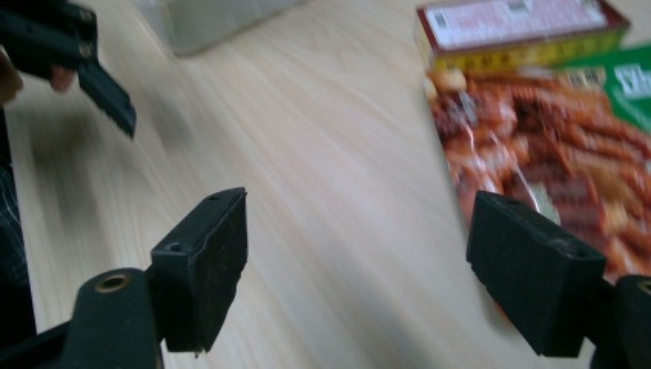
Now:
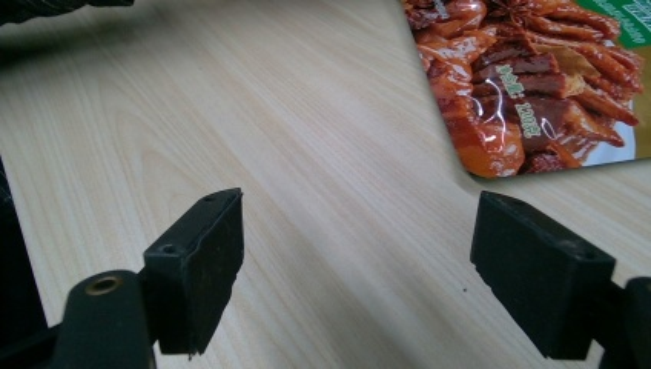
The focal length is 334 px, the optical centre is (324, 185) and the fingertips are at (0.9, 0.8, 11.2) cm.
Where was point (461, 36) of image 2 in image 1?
[491, 144]
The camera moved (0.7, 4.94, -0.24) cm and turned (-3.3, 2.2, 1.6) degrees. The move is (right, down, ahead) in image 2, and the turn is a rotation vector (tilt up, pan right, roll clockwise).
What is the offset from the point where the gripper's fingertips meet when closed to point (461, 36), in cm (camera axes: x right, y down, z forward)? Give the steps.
In image 1: (491, 144)
Lens distortion: small
Corrected for the turn = (491, 144) rotated by (3.3, -2.2, -1.6) degrees = (475, 121)
Disparity in y = 121 − 36 = 85 px
Pixels from centre = 121 − 185 = -64 px
Depth = (focal length × move down − pixels from centre × move ahead) ÷ disparity = (334 × 4.94 − (-64) × (-0.24)) ÷ 85 = (1649.96 − 15.36) ÷ 85 = 1634.6 ÷ 85 = 19.2 cm
Right of the camera = (x − centre x) × depth ÷ focal length = (461 − 324) × 19.2 ÷ 334 = 7.9 cm
Down from the camera = (y − centre y) × depth ÷ focal length = (36 − 185) × 19.2 ÷ 334 = -8.6 cm
Offset = (right, down, depth) − fingertips = (7.9, -8.6, 19.2) − (0.9, 0.8, 11.2) = (7.0, -9.4, 8.0) cm
Between the fingers? no
